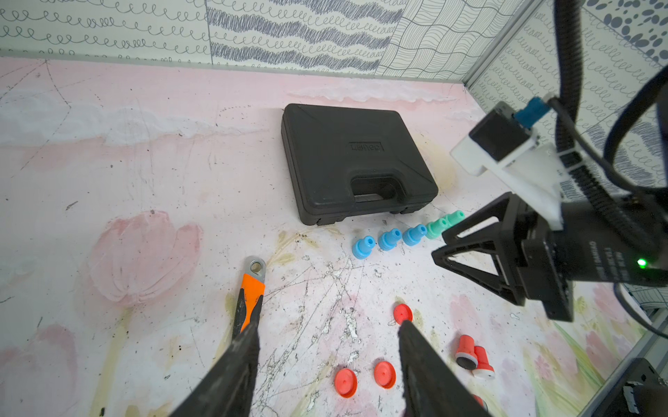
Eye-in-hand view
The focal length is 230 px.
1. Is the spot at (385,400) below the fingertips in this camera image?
yes
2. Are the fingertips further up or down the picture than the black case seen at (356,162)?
down
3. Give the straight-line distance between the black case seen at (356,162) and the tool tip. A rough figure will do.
29 cm
